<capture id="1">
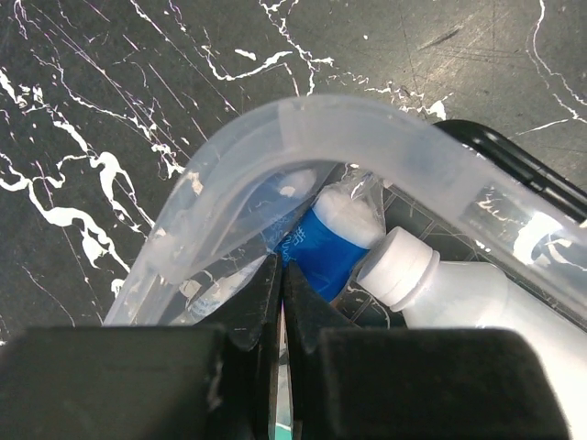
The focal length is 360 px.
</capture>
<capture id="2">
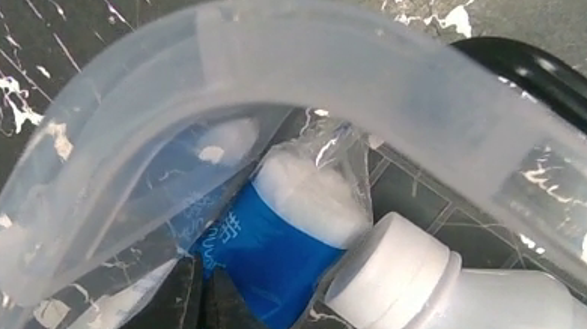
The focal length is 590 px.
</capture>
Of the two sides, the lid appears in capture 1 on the right.
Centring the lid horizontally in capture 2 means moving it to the left.
